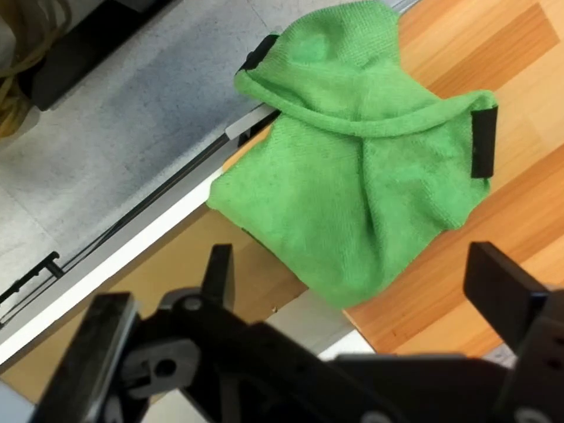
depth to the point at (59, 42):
31.1 inches.
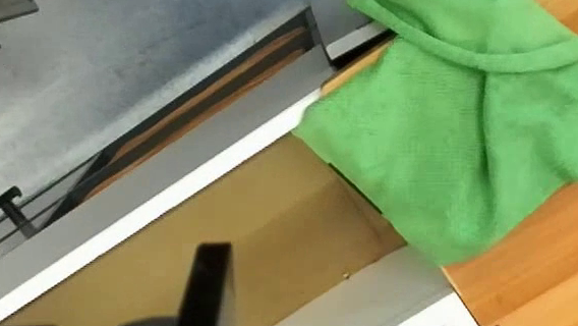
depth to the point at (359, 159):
18.7 inches.
